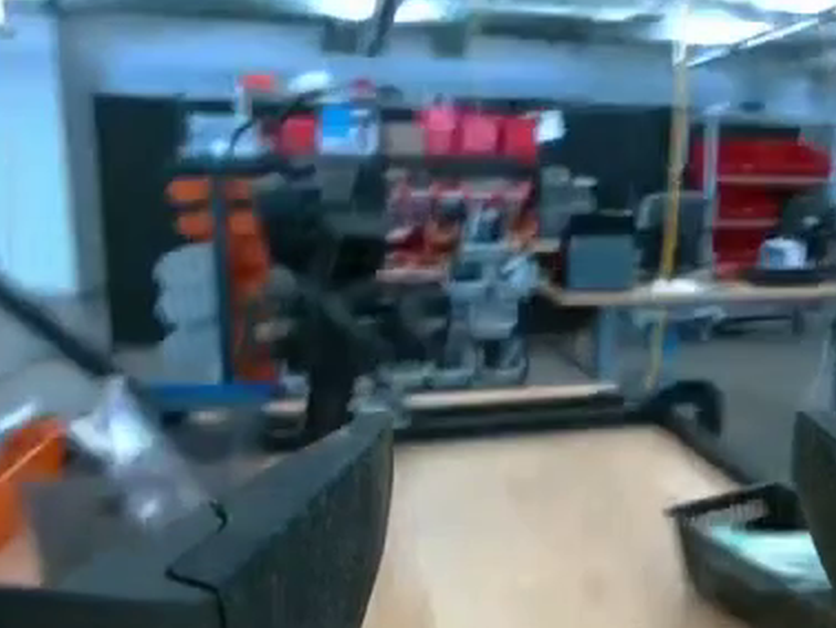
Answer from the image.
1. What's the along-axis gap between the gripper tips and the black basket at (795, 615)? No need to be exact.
~212 millimetres
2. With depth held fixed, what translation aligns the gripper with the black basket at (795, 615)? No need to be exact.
right 138 millimetres; down 233 millimetres
